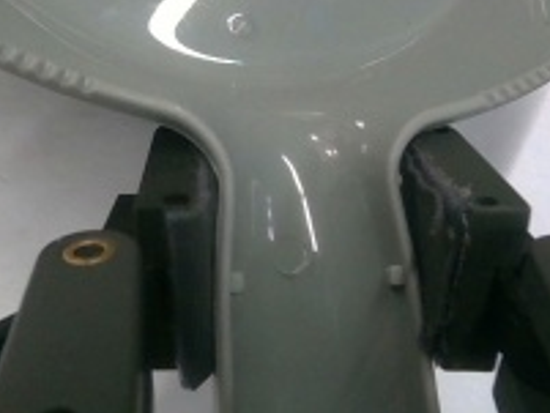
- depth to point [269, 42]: 0.122 metres.
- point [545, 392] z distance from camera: 0.073 metres.
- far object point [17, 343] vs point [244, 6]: Point [244, 6].
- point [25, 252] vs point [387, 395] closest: Point [387, 395].
